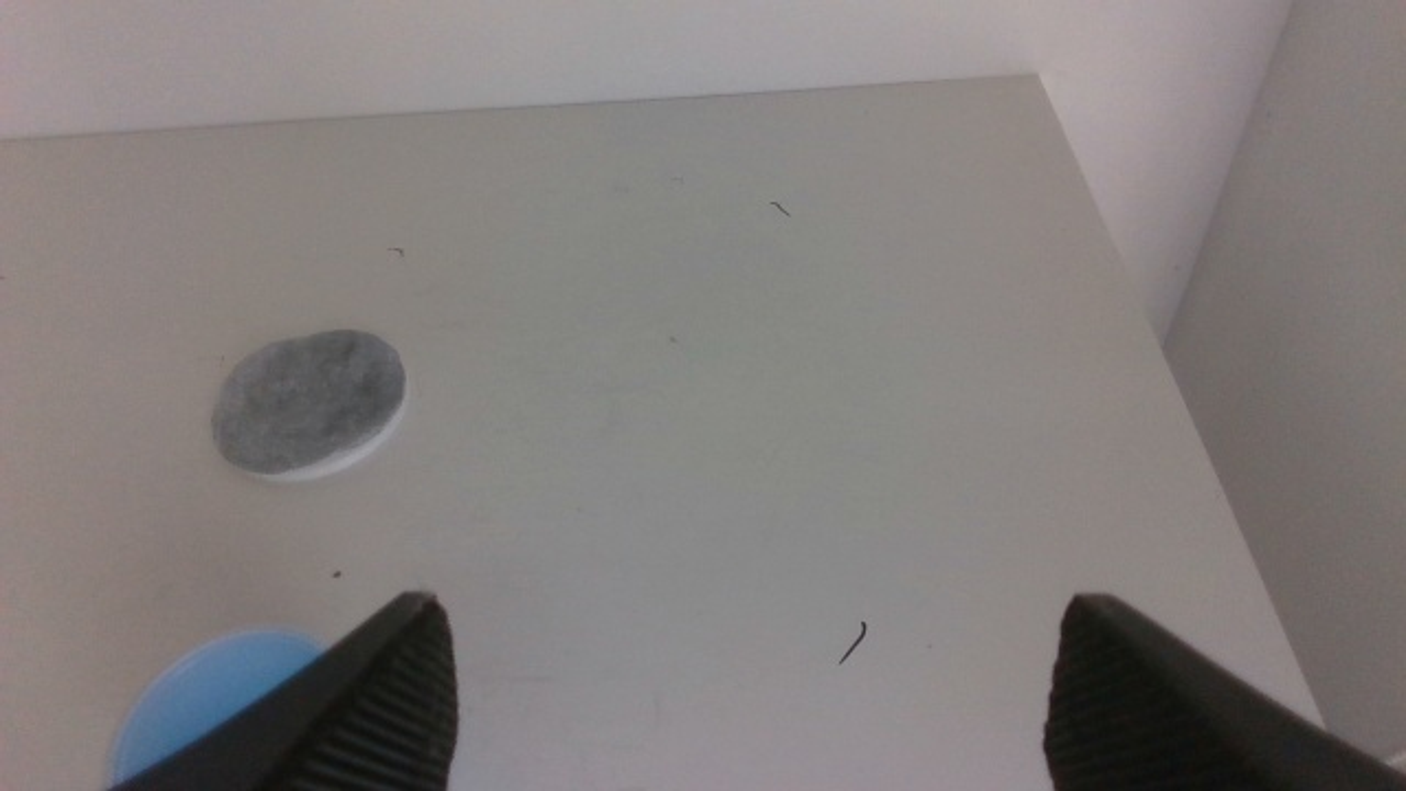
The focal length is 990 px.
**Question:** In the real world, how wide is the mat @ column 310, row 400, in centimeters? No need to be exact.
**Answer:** 9 centimeters

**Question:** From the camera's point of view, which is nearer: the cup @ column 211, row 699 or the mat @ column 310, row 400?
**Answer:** the cup

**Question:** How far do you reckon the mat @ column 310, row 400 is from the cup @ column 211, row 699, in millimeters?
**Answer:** 192 millimeters

